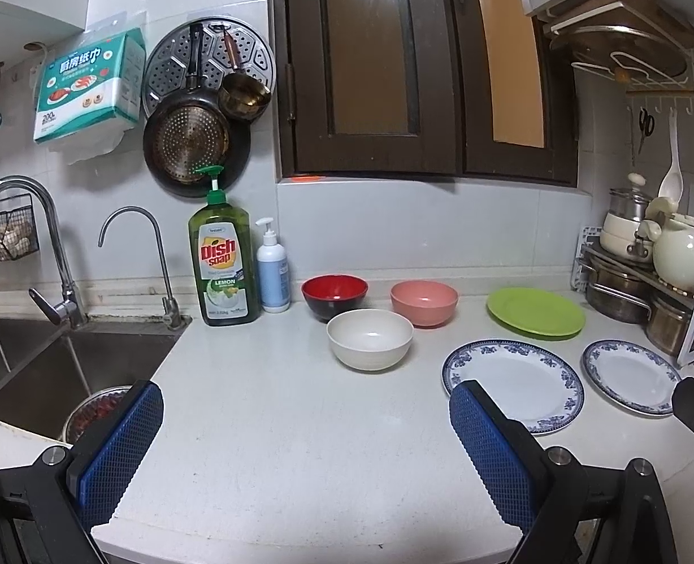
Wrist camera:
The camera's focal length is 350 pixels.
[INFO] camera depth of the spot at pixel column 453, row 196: 68.5 cm
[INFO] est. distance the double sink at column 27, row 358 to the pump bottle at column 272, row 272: 56.7 cm
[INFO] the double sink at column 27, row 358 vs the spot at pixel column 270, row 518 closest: the spot at pixel column 270, row 518
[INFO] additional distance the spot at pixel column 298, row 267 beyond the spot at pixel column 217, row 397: 29.0 cm
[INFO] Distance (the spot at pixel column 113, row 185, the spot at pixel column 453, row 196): 73.4 cm
